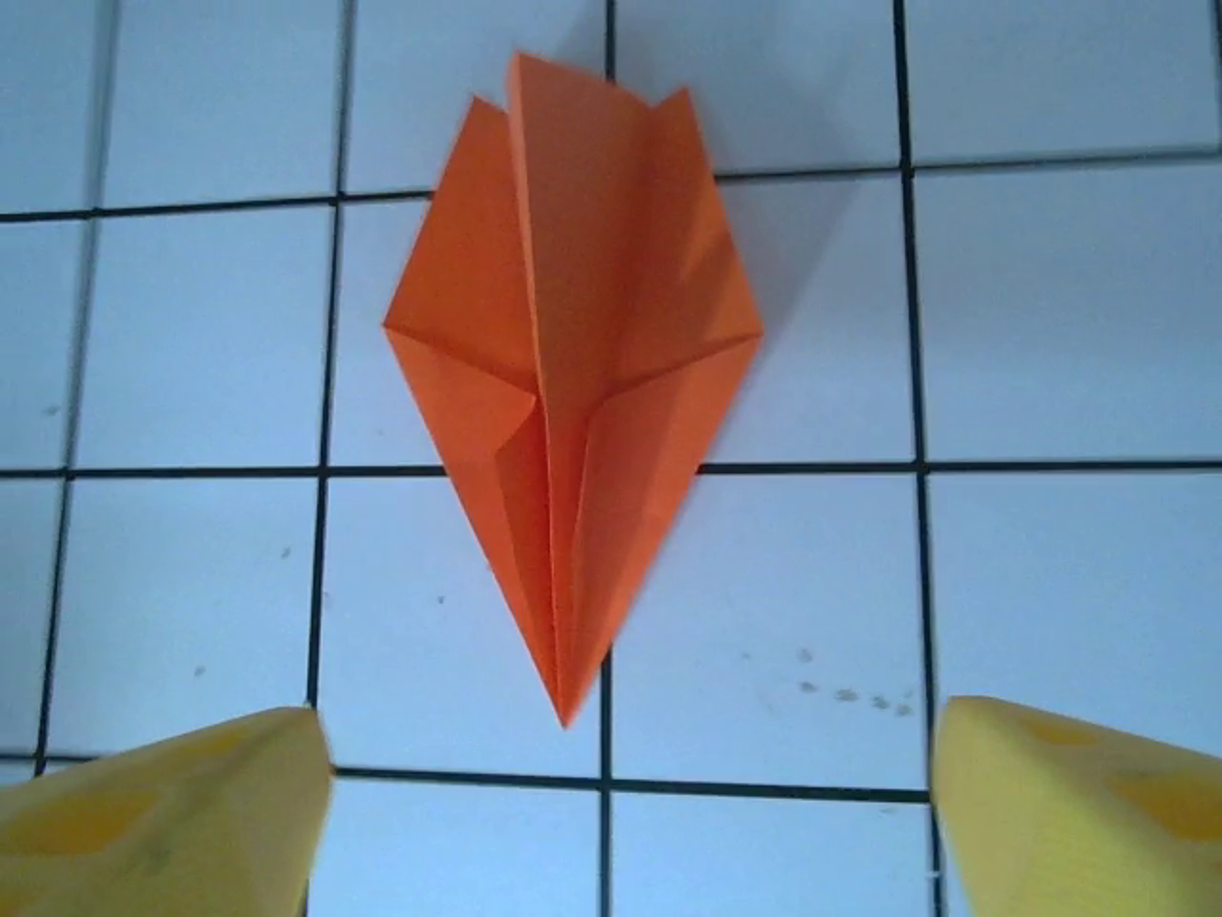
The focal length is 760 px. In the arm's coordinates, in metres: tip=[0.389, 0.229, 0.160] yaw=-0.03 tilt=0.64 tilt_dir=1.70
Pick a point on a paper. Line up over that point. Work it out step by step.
Paper: at (575, 329)
Where the gripper would land: (680, 653)
Offset right in the picture ≈ -0.026 m
Offset up in the picture ≈ 0.096 m
Picture right, in the arm's axes = (cos(yaw), sin(yaw)) = (cos(-0.03), sin(-0.03)) = (1.000, -0.030)
Picture up, in the arm's axes = (-sin(yaw), cos(yaw)) = (0.030, 1.000)
Move = offset right * picture right + offset up * picture up = -0.026 * (1.000, -0.030) + 0.096 * (0.030, 1.000) = (-0.023, 0.097) m
Goal = tip + move = (0.389, 0.229) + (-0.023, 0.097) = (0.366, 0.326) m
Distance to move = sqrt((-0.023)^2 + 0.097^2) = 0.100 m
Already lined up (within 0.02 m)? 0.100 >= 0.02, so no
